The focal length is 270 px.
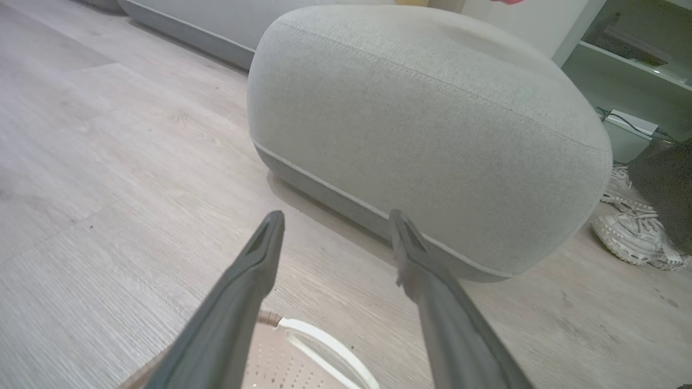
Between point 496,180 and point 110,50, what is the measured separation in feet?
4.470

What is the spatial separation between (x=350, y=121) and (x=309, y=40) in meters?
0.147

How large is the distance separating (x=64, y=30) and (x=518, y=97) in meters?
1.636

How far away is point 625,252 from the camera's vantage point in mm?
724

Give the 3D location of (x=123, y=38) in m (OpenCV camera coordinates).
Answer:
(-0.935, -0.632, 1.078)

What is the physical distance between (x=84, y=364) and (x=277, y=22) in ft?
1.869

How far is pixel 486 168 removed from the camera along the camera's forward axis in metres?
0.352

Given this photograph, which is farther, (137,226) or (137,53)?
(137,53)

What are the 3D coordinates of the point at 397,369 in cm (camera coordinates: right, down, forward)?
(8.4, 28.5, 40.0)

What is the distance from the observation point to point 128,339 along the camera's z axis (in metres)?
0.347

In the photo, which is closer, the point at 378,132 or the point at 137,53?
the point at 378,132

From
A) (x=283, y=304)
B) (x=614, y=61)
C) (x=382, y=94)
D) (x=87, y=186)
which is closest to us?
(x=382, y=94)

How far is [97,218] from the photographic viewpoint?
46.5 cm

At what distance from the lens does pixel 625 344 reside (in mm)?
521

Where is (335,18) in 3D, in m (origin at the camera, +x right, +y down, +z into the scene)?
(-0.013, -0.278, 0.429)

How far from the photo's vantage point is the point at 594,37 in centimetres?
126.7

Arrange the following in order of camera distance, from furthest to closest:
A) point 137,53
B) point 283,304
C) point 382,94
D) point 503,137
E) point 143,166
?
point 137,53 → point 143,166 → point 283,304 → point 382,94 → point 503,137

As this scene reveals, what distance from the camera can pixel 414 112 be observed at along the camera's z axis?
0.370m

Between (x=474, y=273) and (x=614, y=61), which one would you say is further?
(x=614, y=61)

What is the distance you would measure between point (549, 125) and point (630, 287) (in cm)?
70.7

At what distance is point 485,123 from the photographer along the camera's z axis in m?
0.340

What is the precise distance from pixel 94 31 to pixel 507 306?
5.757 feet

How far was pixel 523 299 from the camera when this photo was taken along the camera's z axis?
555 millimetres
